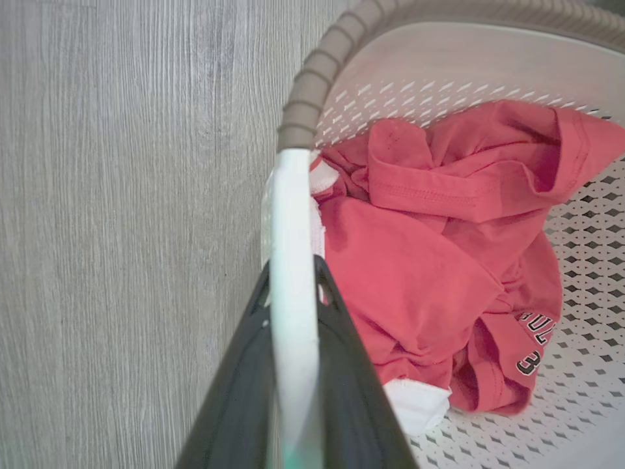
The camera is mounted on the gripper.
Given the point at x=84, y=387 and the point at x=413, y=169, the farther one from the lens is the point at x=84, y=387.
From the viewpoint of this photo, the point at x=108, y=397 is 28 cm away.
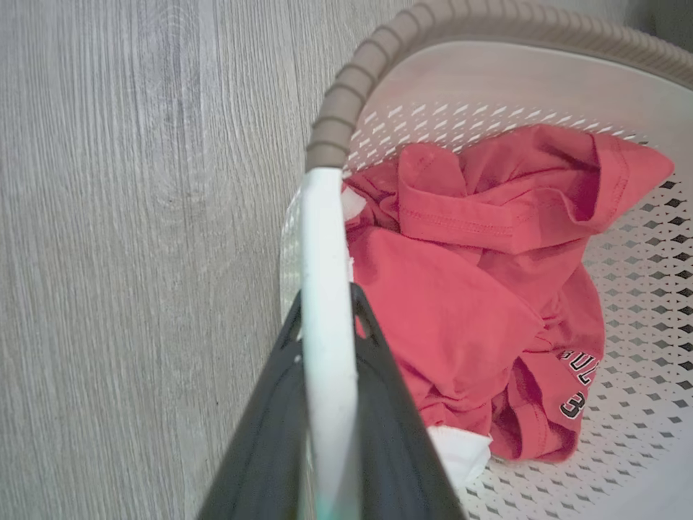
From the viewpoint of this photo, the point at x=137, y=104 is 21 cm away.
